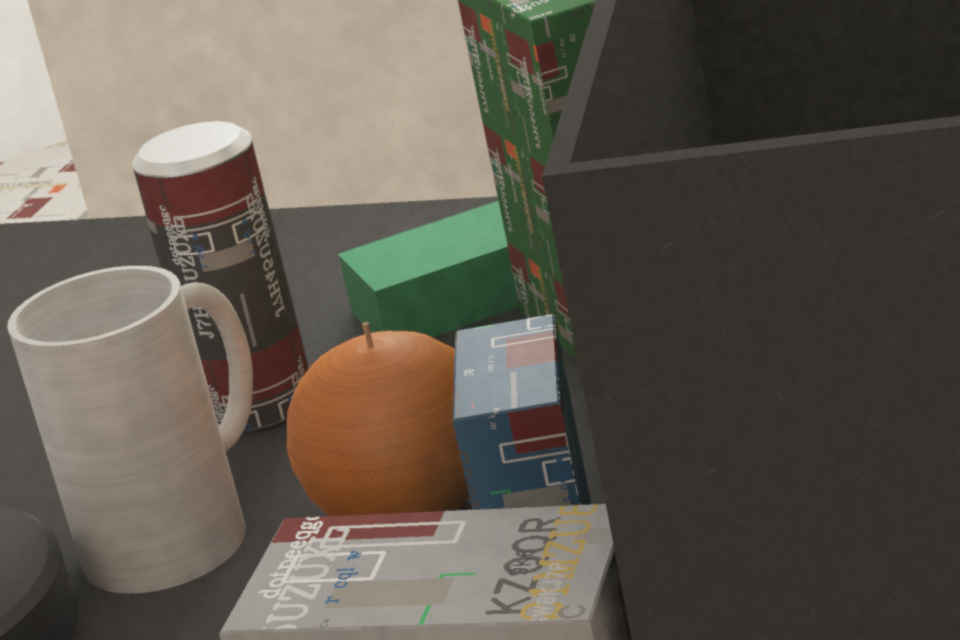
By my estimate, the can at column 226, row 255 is 100.0 cm from the camera.
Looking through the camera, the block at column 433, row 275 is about 108.6 cm away.
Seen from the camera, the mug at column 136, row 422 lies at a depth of 90.2 cm.
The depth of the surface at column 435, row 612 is 73.5 cm.
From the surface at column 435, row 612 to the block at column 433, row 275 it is 36.9 cm.
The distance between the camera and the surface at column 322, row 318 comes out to 114.0 cm.
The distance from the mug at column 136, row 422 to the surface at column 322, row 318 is 24.8 cm.
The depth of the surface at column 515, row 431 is 81.6 cm.
